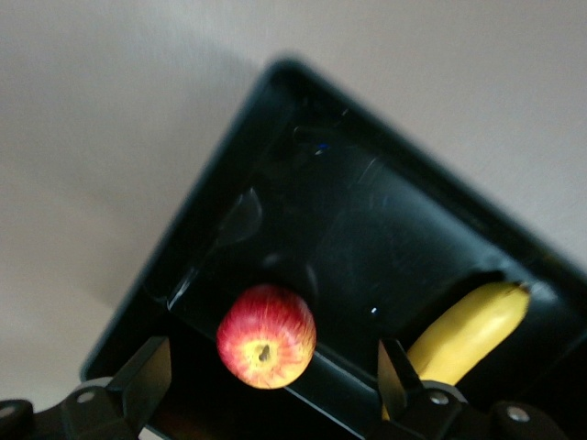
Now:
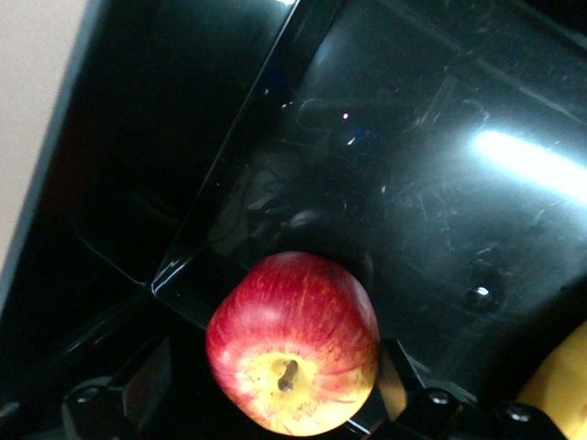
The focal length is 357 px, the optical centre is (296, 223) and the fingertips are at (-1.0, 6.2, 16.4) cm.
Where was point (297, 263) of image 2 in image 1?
[264, 292]
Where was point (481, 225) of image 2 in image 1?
[372, 271]
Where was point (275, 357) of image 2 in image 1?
[256, 344]
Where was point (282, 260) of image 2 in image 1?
[255, 290]
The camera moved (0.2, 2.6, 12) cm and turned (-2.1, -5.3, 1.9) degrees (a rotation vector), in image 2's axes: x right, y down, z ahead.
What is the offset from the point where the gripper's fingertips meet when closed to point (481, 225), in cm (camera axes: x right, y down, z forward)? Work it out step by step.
Match in image 1: (372, 271)
Lens distortion: small
Corrected for the turn = (372, 271) rotated by (2.1, 5.3, -1.9) degrees = (408, 256)
Shift in x = 408 − 481 = -73 px
Pixels from centre = 408 − 296 = 112 px
Depth = (focal length × move right − pixels from centre × move ahead) ÷ shift = (357 × 0.2 − 112 × 12) ÷ (-73) = (71.4 − 1344) ÷ (-73) = -1272.6 ÷ (-73) = 17.4 cm
Right of the camera = (x − centre x) × depth ÷ focal length = (481 − 296) × 17.4 ÷ 357 = 9.0 cm
Down from the camera = (y − centre y) × depth ÷ focal length = (225 − 223) × 17.4 ÷ 357 = 0.1 cm
From the fingertips = (right, down, depth) − fingertips = (9.0, 0.1, 17.4) − (-1.0, 6.2, 16.4) = (10.0, -6.1, 1.0) cm
Between the fingers? no
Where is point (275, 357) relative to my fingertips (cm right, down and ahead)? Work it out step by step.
Match in image 1: (256, 344)
Lens distortion: small
Corrected for the turn = (256, 344) rotated by (2.1, 5.3, -1.9) degrees = (293, 330)
Shift in y = 330 − 357 = -27 px
Pixels from centre = 330 − 223 = 107 px
Depth = (focal length × move down − pixels from centre × move ahead) ÷ shift = (357 × 2.6 − 107 × 12) ÷ (-27) = (928.2 − 1284) ÷ (-27) = -355.8 ÷ (-27) = 13.2 cm
Right of the camera = (x − centre x) × depth ÷ focal length = (275 − 296) × 13.2 ÷ 357 = -0.8 cm
Down from the camera = (y − centre y) × depth ÷ focal length = (357 − 223) × 13.2 ÷ 357 = 5.0 cm
From the fingertips = (right, down, depth) − fingertips = (-0.8, 5.0, 13.2) − (-1.0, 6.2, 16.4) = (0.2, -1.2, -3.2) cm
Between the fingers? maybe
